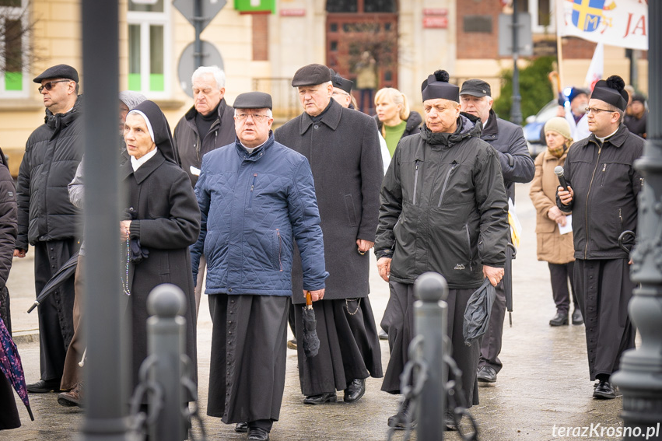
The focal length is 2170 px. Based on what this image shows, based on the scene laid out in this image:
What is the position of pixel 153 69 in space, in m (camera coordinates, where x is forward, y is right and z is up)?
(48.22, -3.94, 3.35)

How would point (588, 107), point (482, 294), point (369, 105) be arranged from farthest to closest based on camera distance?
point (369, 105) > point (588, 107) > point (482, 294)

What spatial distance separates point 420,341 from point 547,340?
11.1 m

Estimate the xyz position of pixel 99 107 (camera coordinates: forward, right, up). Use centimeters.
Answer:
(704, -75, 37)

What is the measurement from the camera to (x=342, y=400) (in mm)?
15149

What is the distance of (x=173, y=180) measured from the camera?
486 inches

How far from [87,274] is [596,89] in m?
8.90

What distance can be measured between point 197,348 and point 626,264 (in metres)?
5.09

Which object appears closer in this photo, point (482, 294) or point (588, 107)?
point (482, 294)

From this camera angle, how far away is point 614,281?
1499 cm

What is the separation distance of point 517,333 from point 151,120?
8770 mm

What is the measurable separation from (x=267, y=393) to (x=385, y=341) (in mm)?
7528

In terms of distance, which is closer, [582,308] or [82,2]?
[82,2]

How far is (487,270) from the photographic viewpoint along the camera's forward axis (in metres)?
13.0

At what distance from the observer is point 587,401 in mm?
14634

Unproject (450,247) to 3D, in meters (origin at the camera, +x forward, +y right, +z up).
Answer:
(13.03, 0.72, -0.16)

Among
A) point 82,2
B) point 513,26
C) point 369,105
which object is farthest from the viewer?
point 369,105

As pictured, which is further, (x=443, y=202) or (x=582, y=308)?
(x=582, y=308)

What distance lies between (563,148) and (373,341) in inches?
230

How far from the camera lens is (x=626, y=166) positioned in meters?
14.9

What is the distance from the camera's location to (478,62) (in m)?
75.2

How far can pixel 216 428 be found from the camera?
44.7 feet

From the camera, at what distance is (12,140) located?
4278 cm
